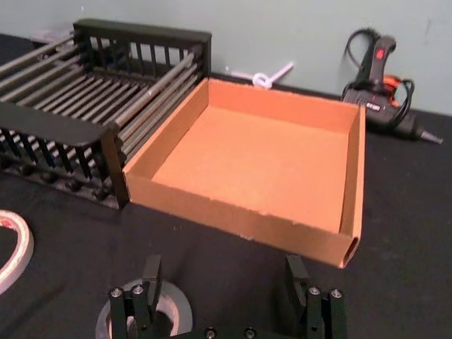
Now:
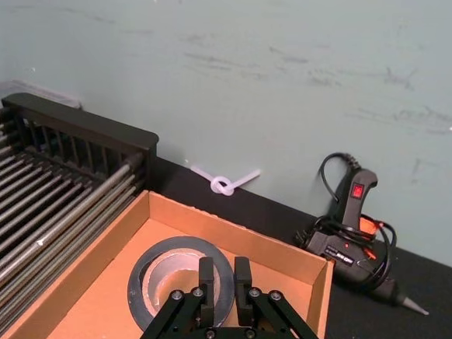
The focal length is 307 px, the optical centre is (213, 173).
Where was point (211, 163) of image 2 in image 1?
[250, 65]
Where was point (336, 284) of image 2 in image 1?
[367, 132]
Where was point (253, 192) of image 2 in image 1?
[288, 84]
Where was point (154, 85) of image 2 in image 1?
out of view
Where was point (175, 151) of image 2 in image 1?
[217, 60]
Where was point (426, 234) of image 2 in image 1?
[439, 89]
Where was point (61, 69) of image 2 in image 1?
[110, 2]
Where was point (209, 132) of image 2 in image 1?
[247, 34]
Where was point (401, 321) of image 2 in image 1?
[421, 148]
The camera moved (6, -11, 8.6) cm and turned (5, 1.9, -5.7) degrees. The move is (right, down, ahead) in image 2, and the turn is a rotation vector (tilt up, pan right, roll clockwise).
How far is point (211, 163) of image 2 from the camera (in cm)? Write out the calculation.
Match in image 1: (250, 65)
Lens distortion: small
Without the rotation = (250, 65) rotated by (-5, -1.9, 5.7) degrees = (248, 98)
Shift in y = 98 - 163 = -65 px
Pixels from centre = 98 - 173 = -75 px
Depth = (focal length · move down - pixels from centre · move ahead) / shift = (307 · (-11) - (-75) · 8.6) / (-65) = (-3377 - (-645)) / (-65) = -2732 / (-65) = 42.0 cm
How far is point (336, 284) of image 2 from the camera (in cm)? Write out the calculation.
Match in image 1: (367, 132)
Lens distortion: small
Without the rotation = (367, 132) rotated by (-5, -1.9, 5.7) degrees = (356, 174)
Shift in y = 174 - 284 = -110 px
Pixels from centre = 174 - 173 = 1 px
Depth = (focal length · move down - pixels from centre · move ahead) / shift = (307 · (-11) - 1 · 8.6) / (-110) = (-3377 - 8.6) / (-110) = -3385.6 / (-110) = 30.8 cm
